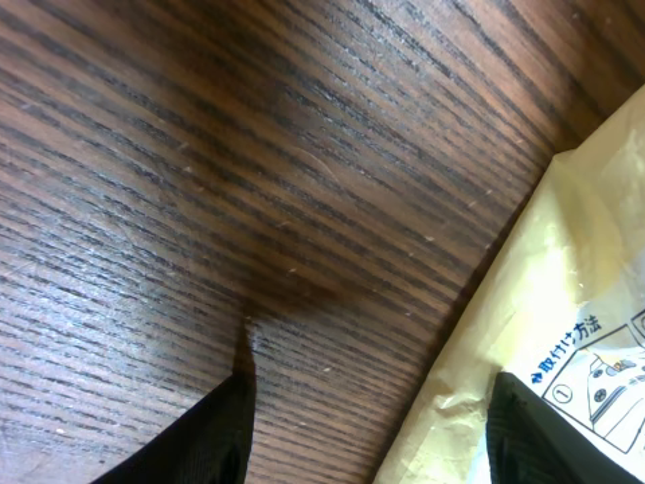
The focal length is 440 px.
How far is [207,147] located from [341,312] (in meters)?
0.043

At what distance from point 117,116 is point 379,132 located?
0.043 m

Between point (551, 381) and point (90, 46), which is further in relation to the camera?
point (551, 381)

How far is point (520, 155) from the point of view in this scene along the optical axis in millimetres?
83

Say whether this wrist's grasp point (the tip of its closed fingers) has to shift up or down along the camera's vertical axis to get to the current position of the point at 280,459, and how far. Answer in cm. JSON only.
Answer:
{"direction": "down", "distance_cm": 2.0}

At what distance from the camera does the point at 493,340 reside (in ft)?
0.305

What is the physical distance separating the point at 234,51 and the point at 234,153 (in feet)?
0.054

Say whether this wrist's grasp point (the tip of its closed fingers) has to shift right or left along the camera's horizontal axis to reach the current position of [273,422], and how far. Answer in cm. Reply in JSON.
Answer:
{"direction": "left", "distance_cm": 1.9}

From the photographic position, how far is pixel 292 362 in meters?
0.097

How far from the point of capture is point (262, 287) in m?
0.089

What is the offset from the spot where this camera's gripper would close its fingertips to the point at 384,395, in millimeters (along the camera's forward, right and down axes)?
(10, 7, 3)

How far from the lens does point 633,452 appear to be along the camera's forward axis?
104mm

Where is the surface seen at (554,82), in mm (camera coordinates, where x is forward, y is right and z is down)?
(78, 44, -30)

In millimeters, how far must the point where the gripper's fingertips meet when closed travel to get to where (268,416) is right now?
23

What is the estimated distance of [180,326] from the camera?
0.296 feet

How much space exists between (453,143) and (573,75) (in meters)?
0.026

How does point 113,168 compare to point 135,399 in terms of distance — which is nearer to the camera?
point 113,168

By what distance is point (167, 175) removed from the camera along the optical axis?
0.078 meters

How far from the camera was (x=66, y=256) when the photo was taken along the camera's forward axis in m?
0.081

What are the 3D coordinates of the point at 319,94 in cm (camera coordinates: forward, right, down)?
(7.5, 0.0, -2.5)

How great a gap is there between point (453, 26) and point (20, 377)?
0.343 ft

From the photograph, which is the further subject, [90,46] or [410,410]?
[410,410]

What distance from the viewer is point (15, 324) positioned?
0.086 meters

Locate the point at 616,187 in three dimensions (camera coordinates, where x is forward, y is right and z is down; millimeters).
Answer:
(80, 58, -11)

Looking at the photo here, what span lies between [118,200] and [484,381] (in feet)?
0.273
